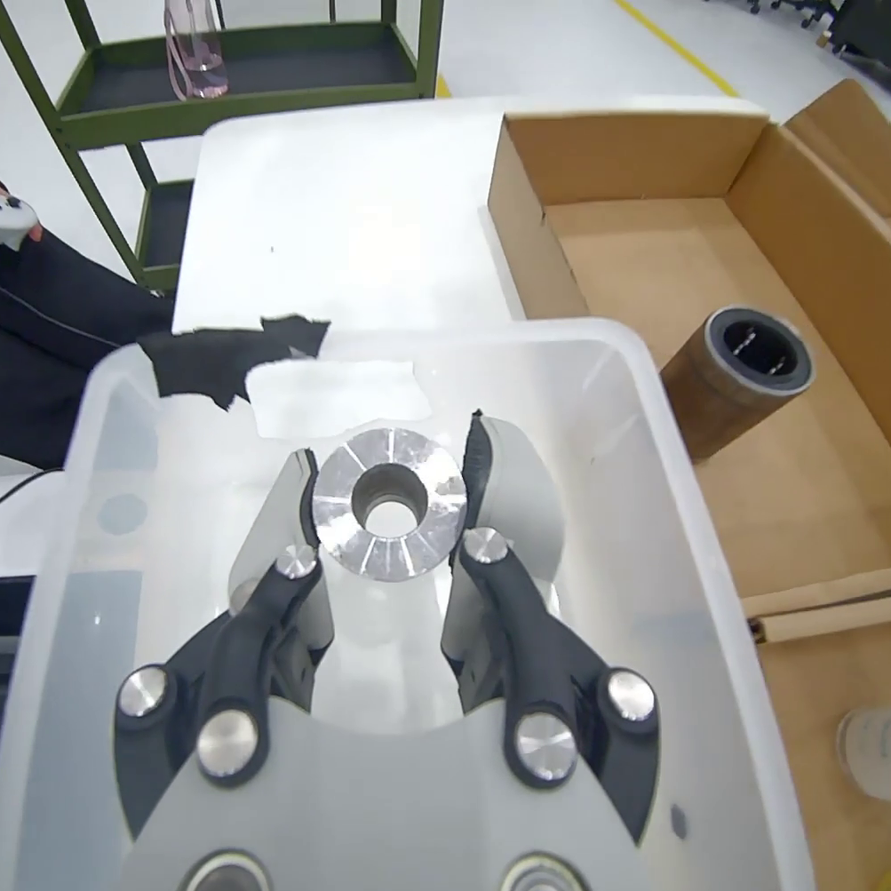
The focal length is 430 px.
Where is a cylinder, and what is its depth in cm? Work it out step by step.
Location: (718, 360)
Opposite edges: (698, 330), (761, 419)
Apparent size = sqrt((761 - 698)^2 + (419 - 330)^2) = 109 px
Actual size: about 4.9 cm
Depth = focal length * actual size / apparent size = 430 * 4.9 / 109 = 19.3 cm
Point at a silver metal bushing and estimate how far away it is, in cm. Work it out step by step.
Location: (386, 464)
Opposite edges: (370, 578), (407, 430)
Apparent size = sqrt((407 - 370)^2 + (578 - 430)^2) = 153 px
Actual size: about 4.0 cm
Depth = focal length * actual size / apparent size = 430 * 4.0 / 153 = 11.2 cm
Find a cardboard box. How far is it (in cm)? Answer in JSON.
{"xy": [651, 223], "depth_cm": 32.0}
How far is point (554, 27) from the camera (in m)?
2.013
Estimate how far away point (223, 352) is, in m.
0.151
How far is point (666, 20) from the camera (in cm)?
216.4
